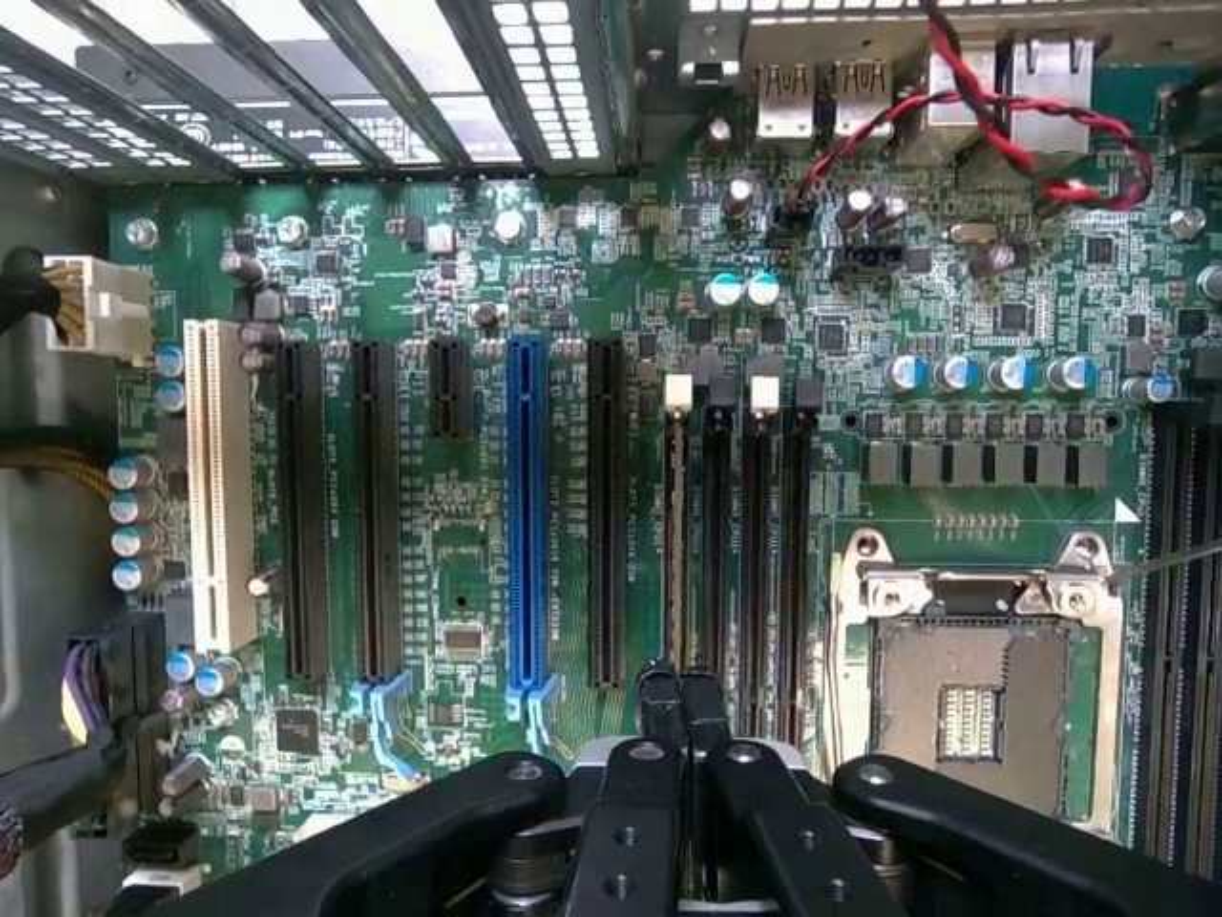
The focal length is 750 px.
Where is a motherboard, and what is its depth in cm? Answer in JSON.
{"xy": [499, 444], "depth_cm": 20.0}
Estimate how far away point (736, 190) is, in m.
0.180
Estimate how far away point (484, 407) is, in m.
0.200
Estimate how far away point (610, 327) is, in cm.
19.6
